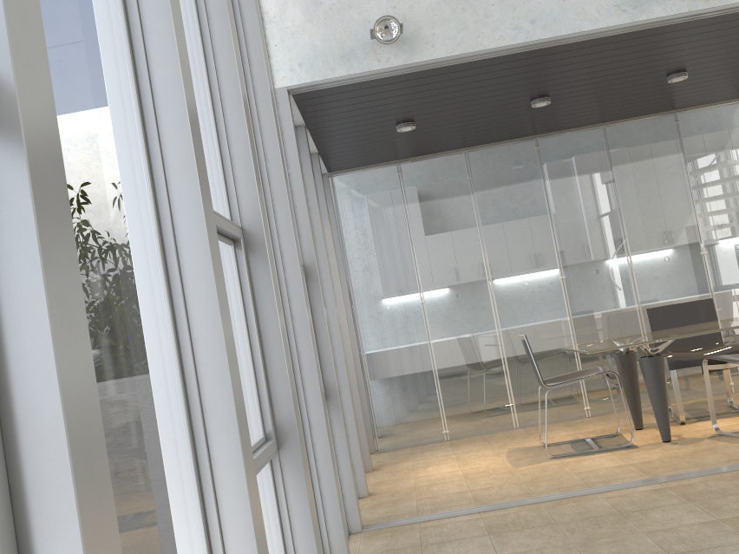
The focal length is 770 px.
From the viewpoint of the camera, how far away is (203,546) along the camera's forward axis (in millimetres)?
1775

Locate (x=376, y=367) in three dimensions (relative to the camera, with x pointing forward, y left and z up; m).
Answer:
(7.32, -0.06, -0.86)

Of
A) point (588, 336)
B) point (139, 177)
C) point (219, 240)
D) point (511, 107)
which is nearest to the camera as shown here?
point (139, 177)

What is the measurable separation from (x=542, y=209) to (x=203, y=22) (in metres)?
5.02

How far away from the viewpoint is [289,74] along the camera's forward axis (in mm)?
4679

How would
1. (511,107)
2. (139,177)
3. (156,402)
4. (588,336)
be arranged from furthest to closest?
(588,336), (511,107), (139,177), (156,402)

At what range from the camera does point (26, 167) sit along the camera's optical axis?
95 centimetres

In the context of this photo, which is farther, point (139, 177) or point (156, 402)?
point (139, 177)

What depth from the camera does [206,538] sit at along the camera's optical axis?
70.7 inches

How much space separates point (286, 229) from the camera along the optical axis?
3.70 meters

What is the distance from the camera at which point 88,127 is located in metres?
1.51

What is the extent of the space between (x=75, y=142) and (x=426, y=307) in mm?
5982

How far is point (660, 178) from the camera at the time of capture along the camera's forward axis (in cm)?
730

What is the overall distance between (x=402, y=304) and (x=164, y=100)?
18.2ft

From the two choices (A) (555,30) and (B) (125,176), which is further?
(A) (555,30)

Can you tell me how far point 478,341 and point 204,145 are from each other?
510 centimetres

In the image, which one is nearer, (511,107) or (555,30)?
(555,30)

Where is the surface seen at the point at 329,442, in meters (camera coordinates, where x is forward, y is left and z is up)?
(3.64, 0.19, -0.78)

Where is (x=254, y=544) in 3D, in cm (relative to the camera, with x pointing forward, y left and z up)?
(181, 27, -63)

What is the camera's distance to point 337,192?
744cm

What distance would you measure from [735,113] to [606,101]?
1.74 m

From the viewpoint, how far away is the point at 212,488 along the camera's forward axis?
5.96 ft

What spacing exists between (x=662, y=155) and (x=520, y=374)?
97.0 inches
